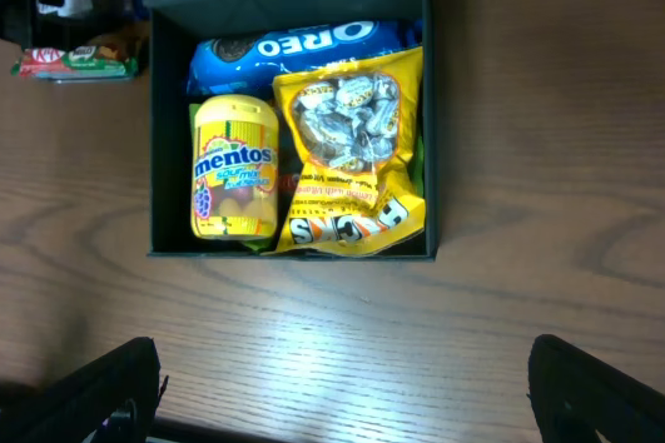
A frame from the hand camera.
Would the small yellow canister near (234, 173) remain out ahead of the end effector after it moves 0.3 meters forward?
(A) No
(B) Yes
(A) No
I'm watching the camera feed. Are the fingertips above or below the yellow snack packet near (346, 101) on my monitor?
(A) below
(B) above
(A) below
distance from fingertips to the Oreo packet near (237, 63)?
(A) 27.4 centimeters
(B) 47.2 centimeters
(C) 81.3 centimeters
(A) 27.4 centimeters
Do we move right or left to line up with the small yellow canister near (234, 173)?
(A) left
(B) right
(A) left
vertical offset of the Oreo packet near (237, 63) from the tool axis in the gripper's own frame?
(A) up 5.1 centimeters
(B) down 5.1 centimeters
(A) up 5.1 centimeters
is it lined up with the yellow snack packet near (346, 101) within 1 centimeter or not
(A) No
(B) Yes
(A) No
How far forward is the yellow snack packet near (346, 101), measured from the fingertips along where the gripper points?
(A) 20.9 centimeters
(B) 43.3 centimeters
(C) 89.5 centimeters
(A) 20.9 centimeters
